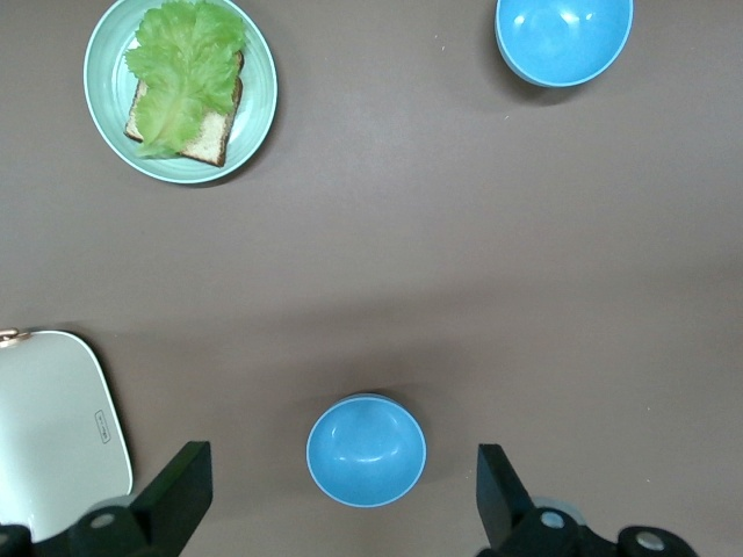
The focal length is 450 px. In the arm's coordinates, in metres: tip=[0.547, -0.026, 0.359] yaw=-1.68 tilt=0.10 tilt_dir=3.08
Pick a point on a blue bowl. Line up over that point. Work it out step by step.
Blue bowl: pixel (367, 443)
Spot straight below the gripper: (364, 280)
Gap right in the picture: about -0.001 m
Gap up in the picture: about -0.199 m
Picture right, in the arm's axes = (cos(yaw), sin(yaw)) = (cos(-1.68), sin(-1.68)) = (-0.109, -0.994)
Picture up, in the arm's axes = (-sin(yaw), cos(yaw)) = (0.994, -0.109)
Move = gap right * picture right + gap up * picture up = -0.001 * (-0.109, -0.994) + (-0.199) * (0.994, -0.109) = (-0.198, 0.023) m
Target = tip + move = (0.547, -0.026) + (-0.198, 0.023) = (0.349, -0.003) m
Distance to move = sqrt((-0.198)^2 + 0.023^2) = 0.199 m
Already lined up (within 0.02 m)? 0.199 >= 0.02, so no
